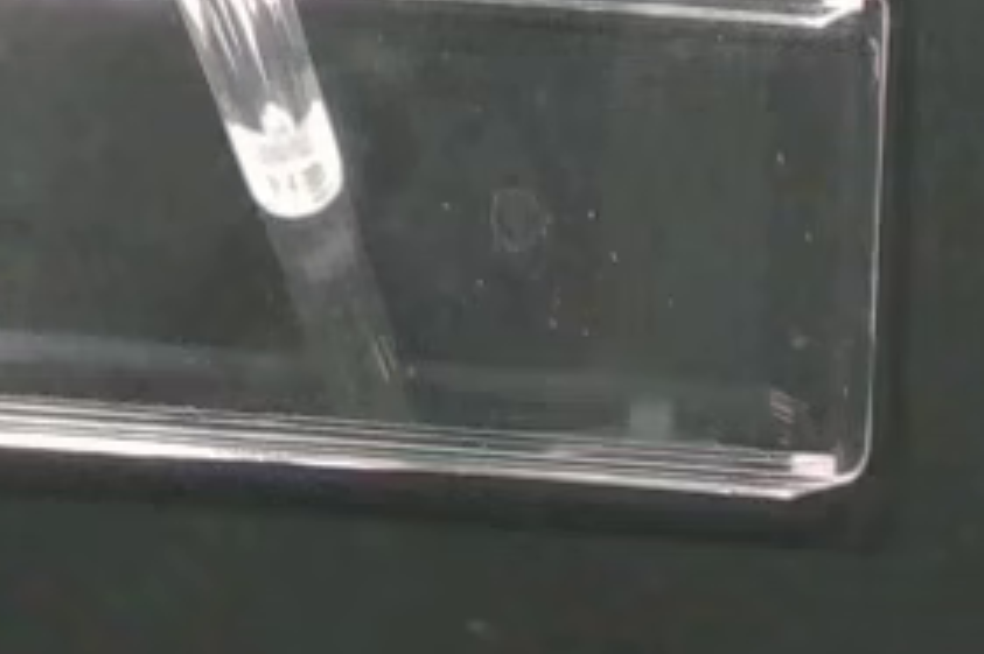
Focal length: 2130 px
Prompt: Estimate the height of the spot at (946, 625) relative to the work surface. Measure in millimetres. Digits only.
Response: 0

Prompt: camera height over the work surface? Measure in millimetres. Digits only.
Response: 328

